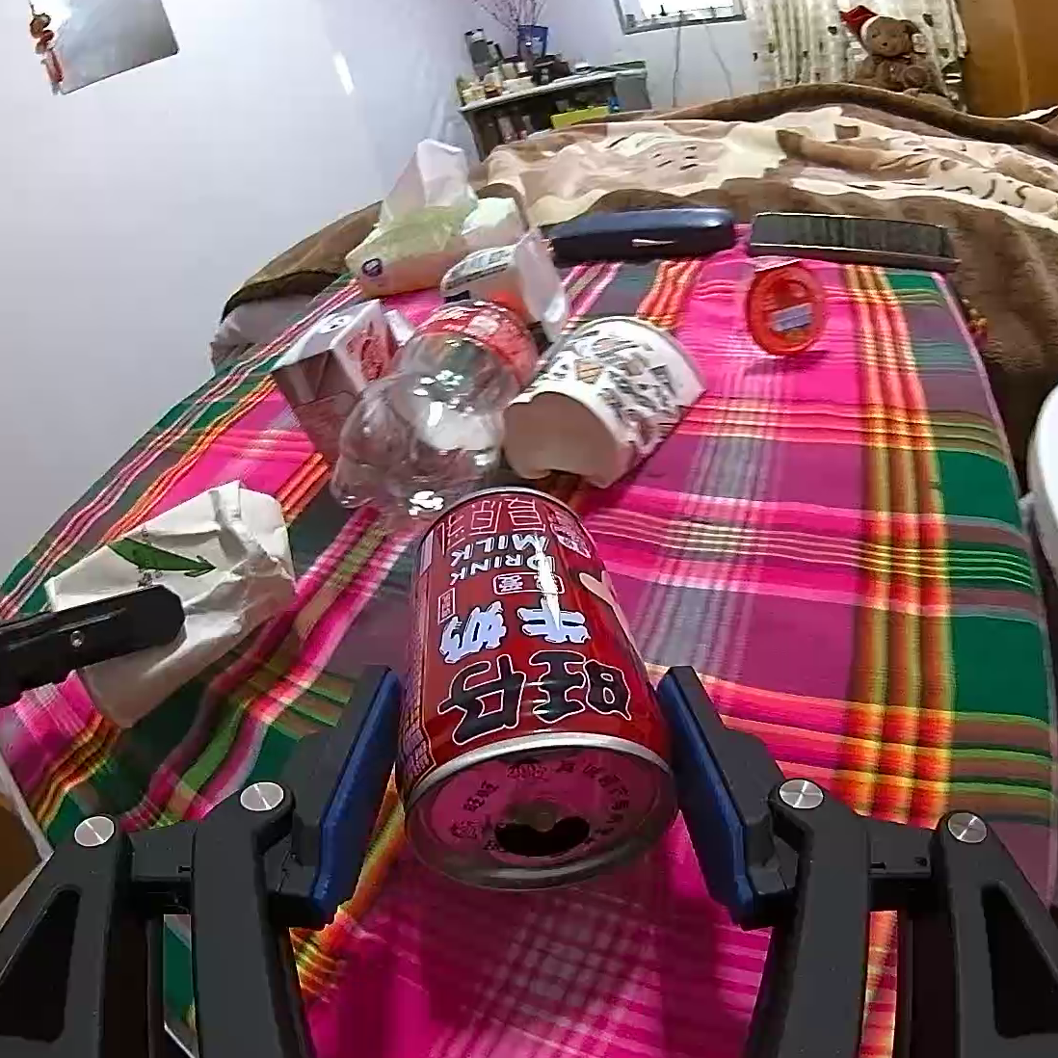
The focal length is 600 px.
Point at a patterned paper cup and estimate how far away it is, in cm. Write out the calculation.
Pixel: (605, 397)
Endpoints: (540, 362), (651, 453)
Apparent size = √((651 - 540)² + (453 - 362)²) = 144 px
Real size ≈ 5.5 cm
Depth = focal length · real size / apparent size = 600 · 5.5 / 144 = 22.9 cm
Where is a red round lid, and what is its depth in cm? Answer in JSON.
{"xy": [788, 310], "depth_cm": 24.4}
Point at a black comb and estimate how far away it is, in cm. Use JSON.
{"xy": [851, 240], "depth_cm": 33.2}
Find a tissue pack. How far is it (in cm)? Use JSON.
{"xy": [422, 233], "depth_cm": 45.0}
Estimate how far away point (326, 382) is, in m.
0.228
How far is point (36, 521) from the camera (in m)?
1.020
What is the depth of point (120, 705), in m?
0.152
